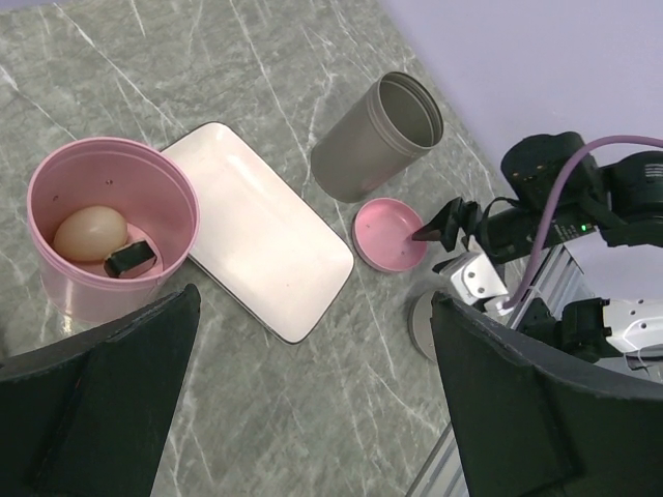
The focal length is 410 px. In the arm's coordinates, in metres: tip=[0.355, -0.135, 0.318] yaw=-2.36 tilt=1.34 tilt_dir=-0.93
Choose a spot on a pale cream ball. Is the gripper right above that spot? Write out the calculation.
Pale cream ball: at (88, 233)
Going straight down, the gripper lands at: (167, 378)
Gap right in the image ≈ -0.093 m
Gap up in the image ≈ 0.109 m
Image right, in the arm's axes = (cos(yaw), sin(yaw)) = (cos(-2.36), sin(-2.36)) = (-0.710, -0.704)
Image up, in the arm's axes = (-sin(yaw), cos(yaw)) = (0.704, -0.710)
Move = gap right × image right + gap up × image up = -0.093 × (-0.710, -0.704) + 0.109 × (0.704, -0.710) = (0.143, -0.012) m
Goal = tip + move = (0.355, -0.135) + (0.143, -0.012) = (0.498, -0.147) m
Length of the move = √(0.143² + (-0.012)²) = 0.144 m
Lined up (within 0.02 m)? 0.144 ≥ 0.02, so no
